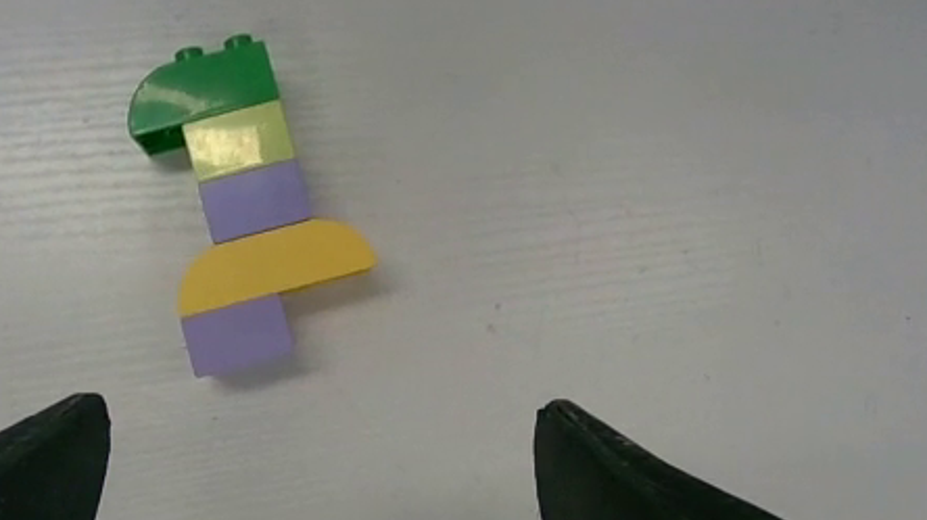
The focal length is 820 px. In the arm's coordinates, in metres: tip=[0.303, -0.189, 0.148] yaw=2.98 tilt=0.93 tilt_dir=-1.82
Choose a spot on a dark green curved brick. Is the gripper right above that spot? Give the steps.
Dark green curved brick: pixel (224, 80)
Where the gripper would land: (288, 386)
Gap right in the picture ≈ -0.021 m
Gap up in the picture ≈ 0.094 m
Picture right, in the arm's axes = (cos(yaw), sin(yaw)) = (cos(2.98), sin(2.98)) = (-0.987, 0.161)
Picture up, in the arm's axes = (-sin(yaw), cos(yaw)) = (-0.161, -0.987)
Move = gap right × picture right + gap up × picture up = -0.021 × (-0.987, 0.161) + 0.094 × (-0.161, -0.987) = (0.006, -0.096) m
Target = tip + move = (0.303, -0.189) + (0.006, -0.096) = (0.309, -0.285) m
Length of the move = √(0.006² + (-0.096)²) = 0.096 m
Lined up (within 0.02 m)? 0.096 ≥ 0.02, so no
